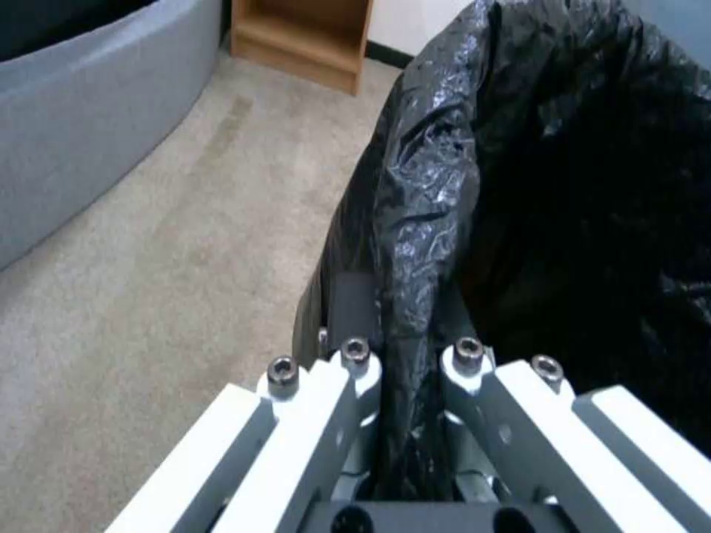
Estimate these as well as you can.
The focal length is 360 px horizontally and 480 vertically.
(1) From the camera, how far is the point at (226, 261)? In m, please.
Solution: 0.608 m
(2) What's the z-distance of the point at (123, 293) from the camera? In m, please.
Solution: 0.521 m
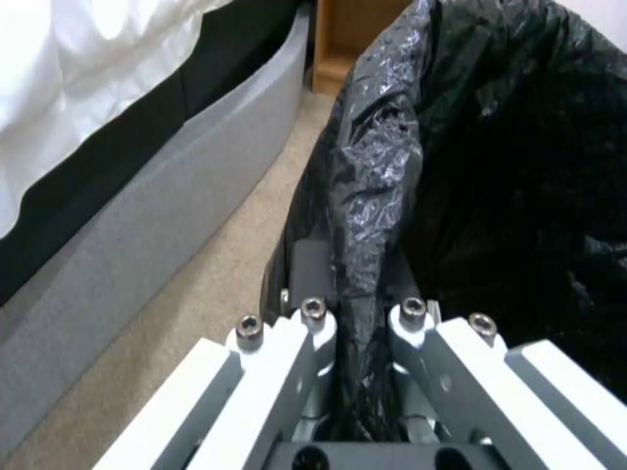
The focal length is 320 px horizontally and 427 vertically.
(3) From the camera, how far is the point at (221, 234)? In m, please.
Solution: 0.666 m
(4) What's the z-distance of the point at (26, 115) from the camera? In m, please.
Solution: 0.235 m
